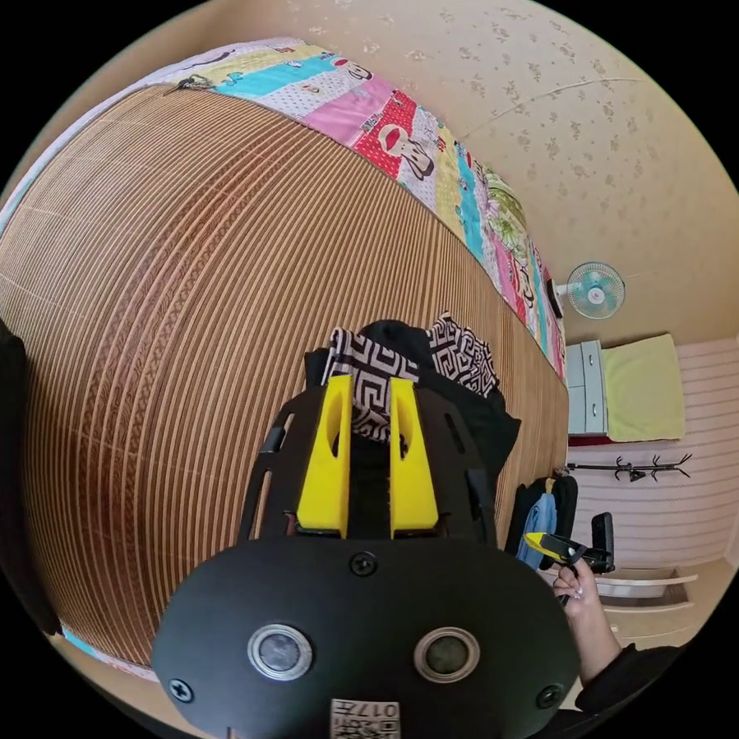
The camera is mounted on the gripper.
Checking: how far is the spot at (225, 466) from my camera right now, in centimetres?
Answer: The camera is 16.8 cm from the spot at (225, 466).
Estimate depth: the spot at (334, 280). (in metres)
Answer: 0.262 m, roughly.
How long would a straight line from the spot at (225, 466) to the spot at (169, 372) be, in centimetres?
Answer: Roughly 9.4 cm.
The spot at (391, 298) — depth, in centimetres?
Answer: Maybe 30.9 cm.
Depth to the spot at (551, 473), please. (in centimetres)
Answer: Looks like 78.2 cm.
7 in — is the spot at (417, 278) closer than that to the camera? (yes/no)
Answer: No.
